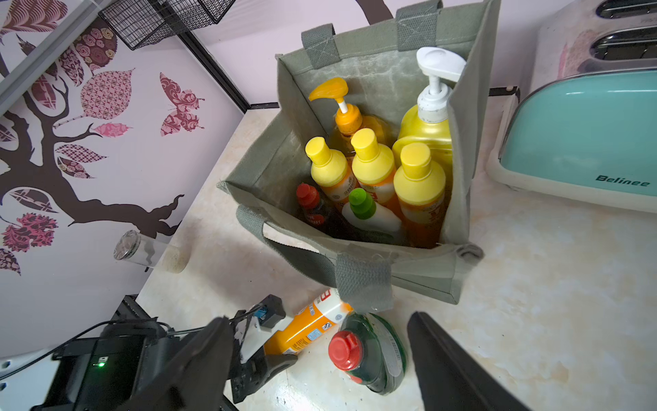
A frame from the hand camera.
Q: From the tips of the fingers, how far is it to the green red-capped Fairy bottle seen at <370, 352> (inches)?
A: Around 7.3 inches, I'd say.
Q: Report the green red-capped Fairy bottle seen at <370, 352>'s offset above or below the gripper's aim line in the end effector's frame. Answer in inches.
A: The gripper should go 6.1 inches down.
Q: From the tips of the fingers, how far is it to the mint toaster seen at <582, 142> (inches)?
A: Around 15.0 inches, I'd say.
